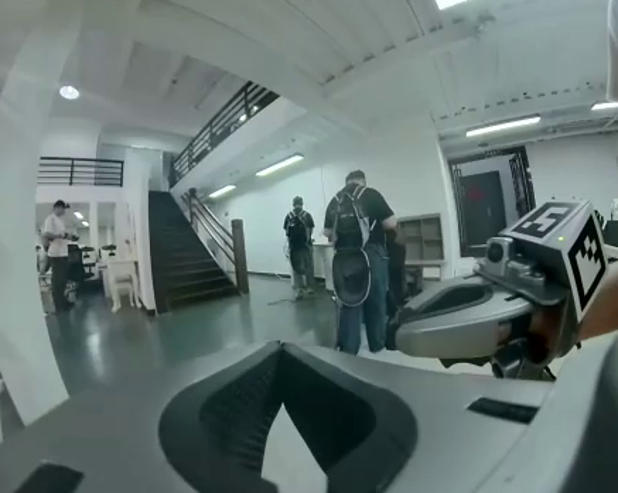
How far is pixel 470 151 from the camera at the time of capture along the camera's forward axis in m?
4.252

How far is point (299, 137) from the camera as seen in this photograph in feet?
11.206

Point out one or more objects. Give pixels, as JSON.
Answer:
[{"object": "dark staircase", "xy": [181, 249]}]

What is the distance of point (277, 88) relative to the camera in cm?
172.6

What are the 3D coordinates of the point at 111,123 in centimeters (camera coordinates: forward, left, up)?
(433.3, 607.2, 375.4)

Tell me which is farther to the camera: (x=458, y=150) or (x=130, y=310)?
(x=458, y=150)

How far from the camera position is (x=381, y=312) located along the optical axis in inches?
74.15

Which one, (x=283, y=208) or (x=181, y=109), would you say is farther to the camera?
(x=181, y=109)

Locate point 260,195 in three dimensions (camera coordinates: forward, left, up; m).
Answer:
(4.801, 1.118, 1.193)

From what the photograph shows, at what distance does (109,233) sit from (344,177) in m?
6.874

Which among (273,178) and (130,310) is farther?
(273,178)

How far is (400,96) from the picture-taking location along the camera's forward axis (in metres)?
2.354

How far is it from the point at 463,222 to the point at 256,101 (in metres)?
5.544

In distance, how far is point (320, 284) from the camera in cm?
400.5

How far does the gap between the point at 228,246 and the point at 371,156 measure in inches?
116.34

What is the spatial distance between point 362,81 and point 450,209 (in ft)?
6.916

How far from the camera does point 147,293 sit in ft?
7.946

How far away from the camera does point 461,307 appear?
0.136 meters
